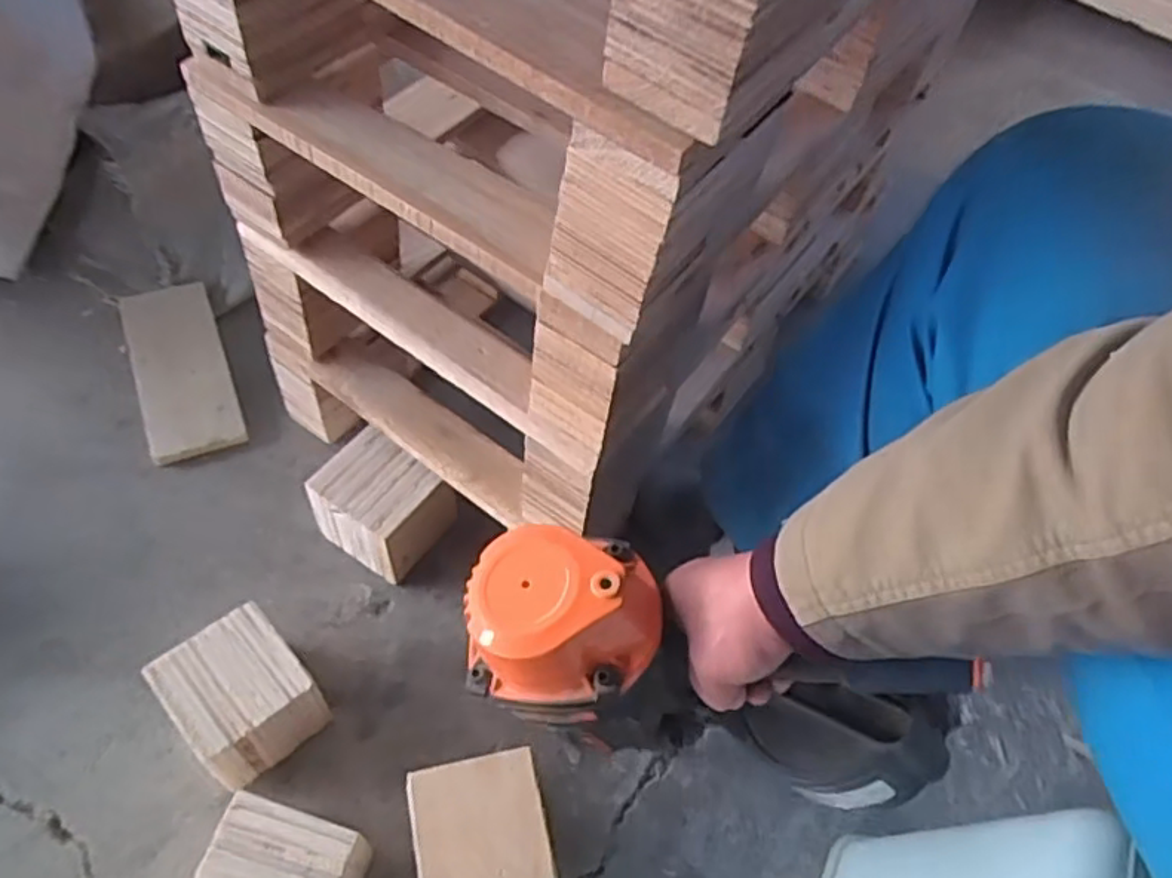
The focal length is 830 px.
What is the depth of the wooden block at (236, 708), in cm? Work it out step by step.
Opposite edges: (194, 635), (284, 760)
Physical span ≈ 12.2 cm
Apparent span = √((284 - 194)² + (760 - 635)²) = 154 px
Depth = focal length · physical span / apparent span = 830 · 12.2 / 154 = 65.8 cm
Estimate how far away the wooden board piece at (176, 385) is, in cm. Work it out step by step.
Opposite edges: (157, 289), (201, 456)
Physical span ≈ 18.1 cm
Apparent span = √((201 - 157)² + (456 - 289)²) = 173 px
Depth = focal length · physical span / apparent span = 830 · 18.1 / 173 = 86.8 cm
